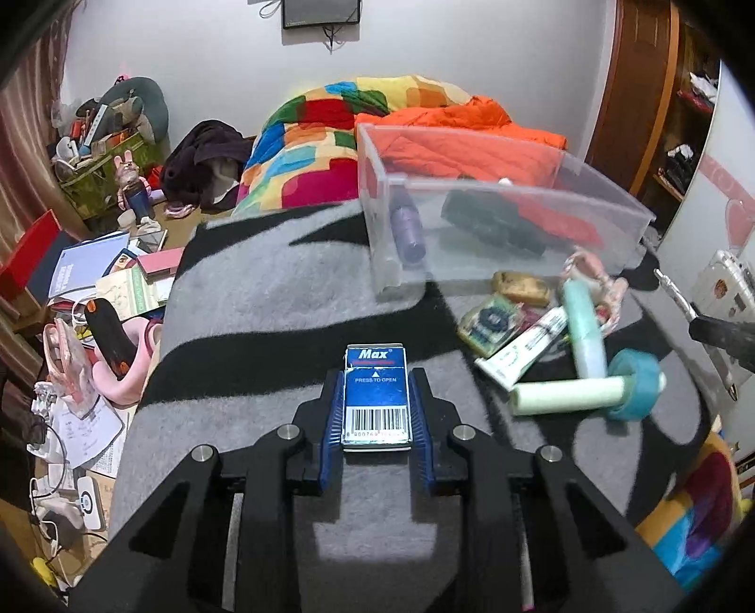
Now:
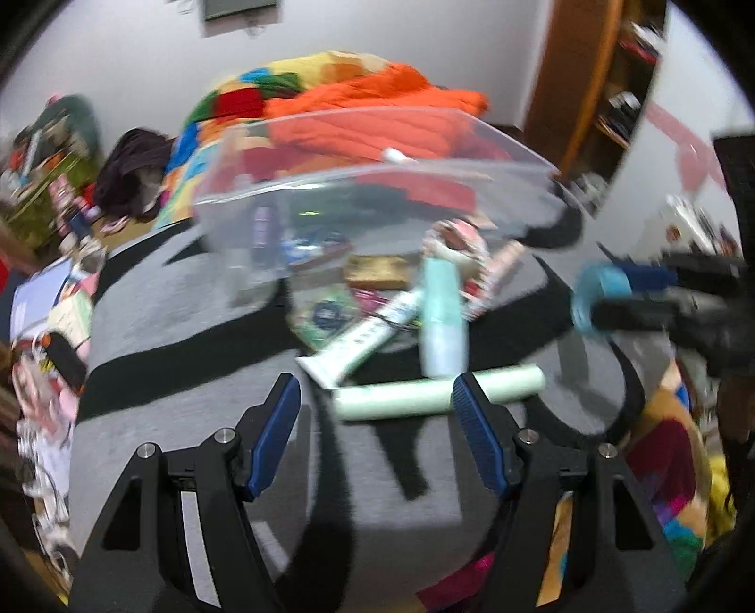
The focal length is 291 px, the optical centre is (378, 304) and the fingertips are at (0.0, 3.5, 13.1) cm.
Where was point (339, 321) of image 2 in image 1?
[506, 327]
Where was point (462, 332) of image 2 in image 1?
[602, 348]
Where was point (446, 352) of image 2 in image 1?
[593, 363]
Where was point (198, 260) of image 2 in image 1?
[332, 247]
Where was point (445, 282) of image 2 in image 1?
[585, 304]
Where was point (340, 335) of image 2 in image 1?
[510, 341]
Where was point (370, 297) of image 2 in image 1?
[524, 310]
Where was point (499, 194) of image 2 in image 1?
[603, 232]
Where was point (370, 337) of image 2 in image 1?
[537, 345]
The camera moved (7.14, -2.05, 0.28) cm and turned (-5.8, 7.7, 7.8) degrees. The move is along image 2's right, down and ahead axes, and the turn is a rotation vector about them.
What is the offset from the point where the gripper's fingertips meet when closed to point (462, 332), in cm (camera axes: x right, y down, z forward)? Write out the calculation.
Match in image 1: (602, 348)
Lens distortion: too large to triangulate
Estimated depth ≈ 14.8 cm
Right of the camera ≈ 4.5 cm
Down from the camera ≈ 1.4 cm
Offset = (right, down, depth) - fingertips = (4.5, 1.4, 14.8) - (0.0, 3.5, 13.1) = (4.5, -2.1, 1.7) cm
Between the fingers? no
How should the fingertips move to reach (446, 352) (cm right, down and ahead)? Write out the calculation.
Match in image 1: (593, 363)
Lens distortion: too large to triangulate
Estimated depth ≈ 14.2 cm
Right of the camera = (x - centre x) * depth / focal length = (446 - 378) * 14.2 / 291 = 3.3 cm
Down from the camera = (y - centre y) * depth / focal length = (352 - 304) * 14.2 / 291 = 2.3 cm
Offset = (right, down, depth) - fingertips = (3.3, 2.3, 14.2) - (0.0, 3.5, 13.1) = (3.3, -1.2, 1.1) cm
Between the fingers? maybe
